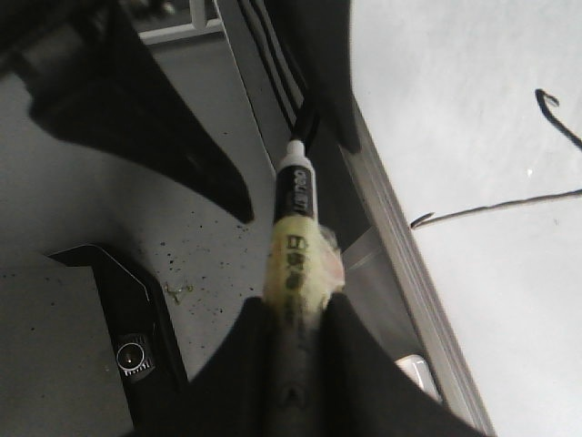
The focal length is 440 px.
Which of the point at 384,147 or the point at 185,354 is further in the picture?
the point at 185,354

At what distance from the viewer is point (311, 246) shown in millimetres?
131

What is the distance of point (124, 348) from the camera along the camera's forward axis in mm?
815

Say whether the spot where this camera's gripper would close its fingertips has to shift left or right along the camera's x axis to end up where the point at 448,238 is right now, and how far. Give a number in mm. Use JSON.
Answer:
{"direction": "right", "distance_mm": 83}

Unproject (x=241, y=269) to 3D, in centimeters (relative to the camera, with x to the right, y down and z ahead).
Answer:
(-12.8, 14.4, 107.0)

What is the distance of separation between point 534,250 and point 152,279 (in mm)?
916

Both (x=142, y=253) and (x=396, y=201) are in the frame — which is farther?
(x=142, y=253)

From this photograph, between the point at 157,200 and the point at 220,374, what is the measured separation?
1.08 metres

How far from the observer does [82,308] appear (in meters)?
0.76

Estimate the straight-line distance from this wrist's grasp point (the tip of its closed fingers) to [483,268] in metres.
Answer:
0.15

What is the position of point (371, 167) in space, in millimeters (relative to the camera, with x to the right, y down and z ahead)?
(47, -25, 270)

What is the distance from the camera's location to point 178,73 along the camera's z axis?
4.012ft

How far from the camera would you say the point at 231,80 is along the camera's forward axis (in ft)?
4.04

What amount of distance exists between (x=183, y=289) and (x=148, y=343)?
195 millimetres

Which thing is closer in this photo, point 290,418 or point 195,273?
point 290,418

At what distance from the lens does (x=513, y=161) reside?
0.723 ft

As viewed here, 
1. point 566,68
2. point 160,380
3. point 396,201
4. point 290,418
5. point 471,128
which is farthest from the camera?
point 160,380

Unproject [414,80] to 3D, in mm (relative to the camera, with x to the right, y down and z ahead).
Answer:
(67, -72, 252)

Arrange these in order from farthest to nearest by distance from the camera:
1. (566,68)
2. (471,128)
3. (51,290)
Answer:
(51,290) > (471,128) > (566,68)

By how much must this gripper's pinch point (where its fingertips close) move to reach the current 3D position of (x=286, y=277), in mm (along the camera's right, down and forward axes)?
(-3, -14, 2)

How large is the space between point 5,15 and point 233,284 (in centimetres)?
99.0

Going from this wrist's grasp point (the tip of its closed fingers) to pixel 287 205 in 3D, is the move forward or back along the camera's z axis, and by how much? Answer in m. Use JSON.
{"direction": "forward", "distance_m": 0.026}

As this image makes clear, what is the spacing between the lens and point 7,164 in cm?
111.5

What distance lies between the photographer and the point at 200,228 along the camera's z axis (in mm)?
1091

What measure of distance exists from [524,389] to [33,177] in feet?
3.86

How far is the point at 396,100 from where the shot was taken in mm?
259

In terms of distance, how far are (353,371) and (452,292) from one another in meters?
0.18
